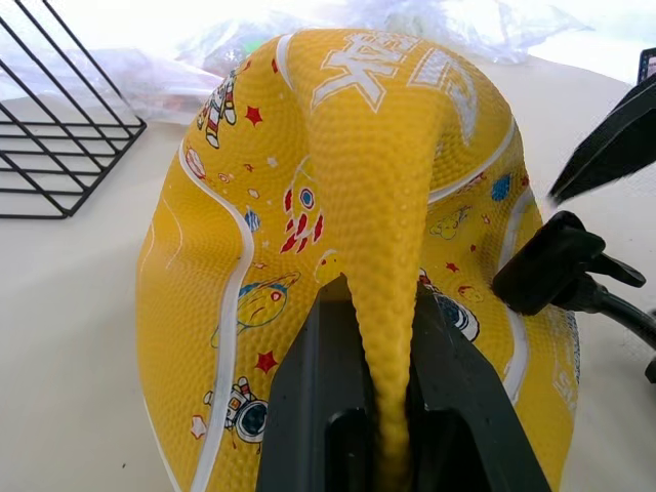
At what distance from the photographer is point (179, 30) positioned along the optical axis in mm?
533

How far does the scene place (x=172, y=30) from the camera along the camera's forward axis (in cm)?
52.8

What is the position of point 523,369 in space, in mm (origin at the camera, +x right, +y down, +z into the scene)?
(55, 35, 113)

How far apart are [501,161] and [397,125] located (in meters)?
0.074

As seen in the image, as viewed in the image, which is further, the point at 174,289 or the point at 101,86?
the point at 101,86

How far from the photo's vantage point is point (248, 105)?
0.346 ft

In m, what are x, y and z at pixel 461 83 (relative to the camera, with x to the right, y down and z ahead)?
(0.031, -0.038, 0.094)

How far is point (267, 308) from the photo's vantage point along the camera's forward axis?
10.4 centimetres

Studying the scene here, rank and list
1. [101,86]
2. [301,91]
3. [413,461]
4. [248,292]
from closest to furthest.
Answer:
1. [413,461]
2. [301,91]
3. [248,292]
4. [101,86]

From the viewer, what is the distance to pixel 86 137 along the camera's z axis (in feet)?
1.177

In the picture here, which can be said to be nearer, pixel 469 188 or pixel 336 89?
pixel 336 89

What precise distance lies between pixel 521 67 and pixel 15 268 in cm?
58.6

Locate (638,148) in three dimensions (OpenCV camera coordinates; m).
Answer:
(0.101, -0.032, 0.131)

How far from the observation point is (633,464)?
0.179 metres

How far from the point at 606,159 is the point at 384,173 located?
110 mm

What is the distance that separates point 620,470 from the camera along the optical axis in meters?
0.177

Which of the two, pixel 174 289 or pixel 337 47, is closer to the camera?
pixel 337 47

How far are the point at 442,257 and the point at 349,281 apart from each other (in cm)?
7.2

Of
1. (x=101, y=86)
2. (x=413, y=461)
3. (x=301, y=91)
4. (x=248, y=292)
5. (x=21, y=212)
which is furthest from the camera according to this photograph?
(x=101, y=86)

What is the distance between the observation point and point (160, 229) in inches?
6.05

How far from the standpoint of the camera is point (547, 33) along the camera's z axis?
62.1 cm

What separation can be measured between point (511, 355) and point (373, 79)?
8.5cm

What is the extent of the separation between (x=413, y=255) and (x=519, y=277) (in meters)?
0.076
